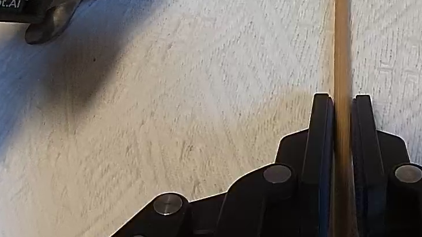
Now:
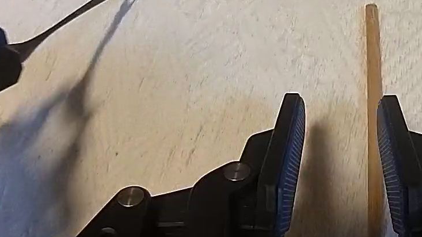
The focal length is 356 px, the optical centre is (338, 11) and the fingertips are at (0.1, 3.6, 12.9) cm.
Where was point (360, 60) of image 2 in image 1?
out of view
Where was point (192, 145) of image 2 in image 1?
[169, 41]
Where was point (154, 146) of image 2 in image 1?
[132, 46]
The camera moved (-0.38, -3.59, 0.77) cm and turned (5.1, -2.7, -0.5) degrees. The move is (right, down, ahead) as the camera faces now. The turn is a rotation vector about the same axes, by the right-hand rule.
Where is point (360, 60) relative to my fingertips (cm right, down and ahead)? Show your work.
Same point in image 1: out of view, so can't triangulate
Depth by eye ~ 16.4 cm
Right of the camera = (x - centre x) * depth / focal length = (360 - 338) * 16.4 / 356 = 1.0 cm
Down from the camera = (y - centre y) * depth / focal length = (60 - 11) * 16.4 / 356 = 2.3 cm
Offset = (right, down, depth) - fingertips = (1.0, 2.3, 16.4) - (0.1, 3.6, 12.9) = (0.9, -1.3, 3.5) cm
Between the fingers? no
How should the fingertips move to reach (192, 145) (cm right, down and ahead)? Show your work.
Same point in image 1: (169, 41)
Lens distortion: too large to triangulate
Depth by eye ~ 14.8 cm
Right of the camera ~ -6.9 cm
Down from the camera ~ 6.3 cm
Offset = (right, down, depth) - fingertips = (-6.9, 6.3, 14.8) - (0.1, 3.6, 12.9) = (-7.0, 2.7, 1.9) cm
Between the fingers? no
